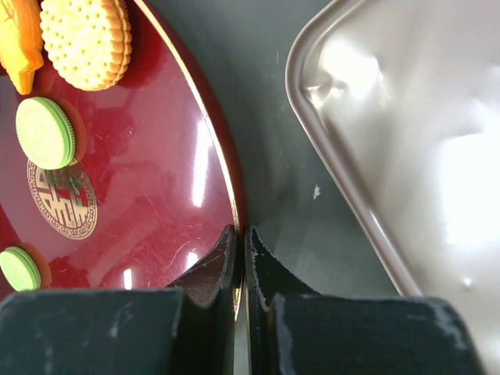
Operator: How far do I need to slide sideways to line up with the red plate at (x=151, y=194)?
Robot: left by 5.0cm
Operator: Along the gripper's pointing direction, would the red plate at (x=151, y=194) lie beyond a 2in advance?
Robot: nope
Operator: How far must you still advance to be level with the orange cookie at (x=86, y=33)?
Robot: 5.9cm
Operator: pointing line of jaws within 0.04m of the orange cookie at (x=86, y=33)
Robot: nope
